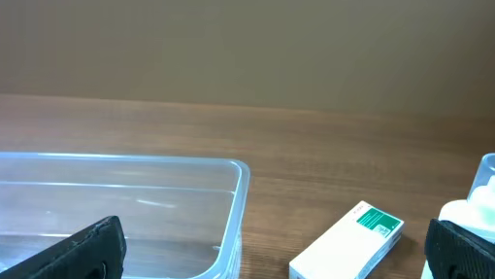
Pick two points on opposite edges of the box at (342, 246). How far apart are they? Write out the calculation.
Physical size ≈ 5.2 cm
Edge pixels: (328, 229), (366, 274)
Size in the image = sqrt((366 - 328)^2 + (274 - 229)^2) = 59 px
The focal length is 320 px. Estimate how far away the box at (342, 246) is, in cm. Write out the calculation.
Depth = focal length * physical size / size in the image = 320 * 5.2 / 59 = 28.2 cm
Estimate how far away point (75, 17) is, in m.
0.611
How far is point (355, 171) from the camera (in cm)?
44.9
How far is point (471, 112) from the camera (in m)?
0.606
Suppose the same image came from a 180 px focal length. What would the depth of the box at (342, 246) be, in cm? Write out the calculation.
Depth = focal length * physical size / size in the image = 180 * 5.2 / 59 = 15.9 cm
